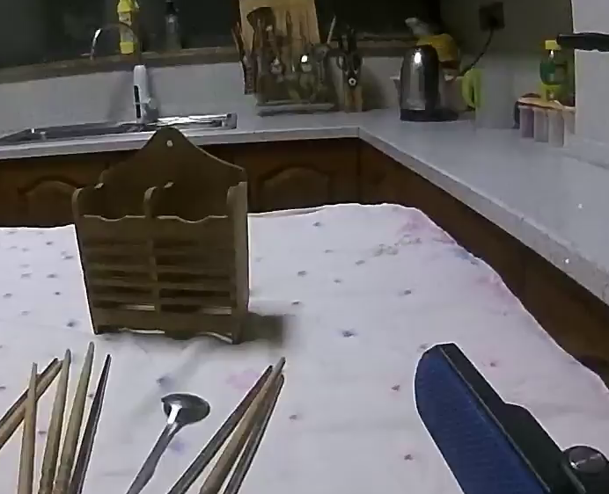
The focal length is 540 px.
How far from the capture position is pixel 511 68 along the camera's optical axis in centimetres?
158.8

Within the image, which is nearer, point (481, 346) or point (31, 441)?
point (31, 441)

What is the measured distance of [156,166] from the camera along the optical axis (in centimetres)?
49.0

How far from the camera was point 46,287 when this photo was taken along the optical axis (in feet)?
1.859

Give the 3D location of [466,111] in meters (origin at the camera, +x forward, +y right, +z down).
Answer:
(1.719, 0.556, -0.432)

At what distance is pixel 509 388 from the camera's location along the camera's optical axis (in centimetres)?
39.0

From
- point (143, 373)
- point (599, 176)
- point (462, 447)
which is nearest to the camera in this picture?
point (462, 447)

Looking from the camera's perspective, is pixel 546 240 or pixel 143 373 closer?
pixel 143 373

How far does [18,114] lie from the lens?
1856mm

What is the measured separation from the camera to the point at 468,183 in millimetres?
785

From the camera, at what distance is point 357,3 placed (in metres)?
2.053

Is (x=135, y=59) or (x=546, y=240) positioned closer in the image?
(x=546, y=240)

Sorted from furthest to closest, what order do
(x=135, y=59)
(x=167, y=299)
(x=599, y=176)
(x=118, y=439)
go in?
1. (x=135, y=59)
2. (x=599, y=176)
3. (x=167, y=299)
4. (x=118, y=439)

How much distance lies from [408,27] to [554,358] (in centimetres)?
193.6

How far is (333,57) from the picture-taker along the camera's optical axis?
1.848 meters

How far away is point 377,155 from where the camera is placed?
134.0 cm

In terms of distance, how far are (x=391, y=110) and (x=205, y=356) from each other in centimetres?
165.7

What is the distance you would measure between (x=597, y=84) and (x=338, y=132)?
0.769 meters

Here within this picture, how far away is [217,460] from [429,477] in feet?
0.438

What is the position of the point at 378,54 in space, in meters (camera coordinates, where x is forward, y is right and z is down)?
(1.992, 0.308, -0.729)

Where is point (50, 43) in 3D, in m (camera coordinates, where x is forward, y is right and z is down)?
(1.911, -1.012, -0.827)

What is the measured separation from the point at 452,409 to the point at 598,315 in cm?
46.8

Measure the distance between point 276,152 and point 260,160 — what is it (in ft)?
0.164
